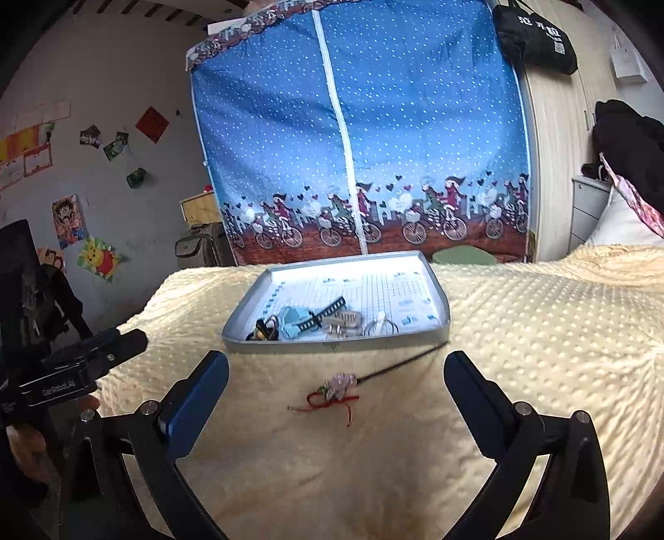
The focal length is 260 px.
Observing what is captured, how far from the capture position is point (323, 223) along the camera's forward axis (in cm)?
109.3

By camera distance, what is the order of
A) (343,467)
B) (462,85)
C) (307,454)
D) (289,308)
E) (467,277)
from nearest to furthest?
(343,467) → (307,454) → (289,308) → (467,277) → (462,85)

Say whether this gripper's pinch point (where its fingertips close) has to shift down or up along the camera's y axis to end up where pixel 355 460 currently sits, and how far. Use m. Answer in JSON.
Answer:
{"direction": "down", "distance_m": 0.139}

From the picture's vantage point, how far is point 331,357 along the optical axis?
34.4 cm

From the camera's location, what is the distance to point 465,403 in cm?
7.9

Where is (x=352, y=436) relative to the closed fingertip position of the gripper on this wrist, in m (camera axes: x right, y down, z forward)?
(0.018, 0.128, 0.103)

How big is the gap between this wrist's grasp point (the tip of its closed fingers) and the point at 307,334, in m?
0.25

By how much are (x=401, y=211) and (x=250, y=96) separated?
2.860ft

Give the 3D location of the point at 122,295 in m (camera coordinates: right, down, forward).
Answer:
(-1.775, 0.133, 1.597)

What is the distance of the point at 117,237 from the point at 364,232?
201.0 cm

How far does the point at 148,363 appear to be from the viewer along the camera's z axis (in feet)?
1.05

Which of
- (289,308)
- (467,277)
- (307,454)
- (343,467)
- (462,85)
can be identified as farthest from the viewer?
(462,85)

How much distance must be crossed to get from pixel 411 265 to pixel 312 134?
0.75 metres

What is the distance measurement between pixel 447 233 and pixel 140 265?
2.34 m

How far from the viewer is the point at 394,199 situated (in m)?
0.94

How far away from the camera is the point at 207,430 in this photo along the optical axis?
24.4 cm

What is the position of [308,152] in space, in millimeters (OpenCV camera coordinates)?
(-104, -531, 970)

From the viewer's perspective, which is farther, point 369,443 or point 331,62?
point 331,62

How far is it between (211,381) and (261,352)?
294 millimetres

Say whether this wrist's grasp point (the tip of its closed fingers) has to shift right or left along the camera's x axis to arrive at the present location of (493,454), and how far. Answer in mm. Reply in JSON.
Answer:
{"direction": "right", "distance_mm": 49}

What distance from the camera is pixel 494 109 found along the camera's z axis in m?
0.67

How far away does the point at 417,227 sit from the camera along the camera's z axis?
98.1 cm

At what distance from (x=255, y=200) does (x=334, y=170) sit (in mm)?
424

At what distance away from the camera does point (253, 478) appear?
187mm

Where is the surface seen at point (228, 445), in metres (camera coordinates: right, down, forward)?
(-0.120, 0.189, 0.229)

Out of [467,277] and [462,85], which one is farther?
[462,85]

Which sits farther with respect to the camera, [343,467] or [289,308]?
[289,308]
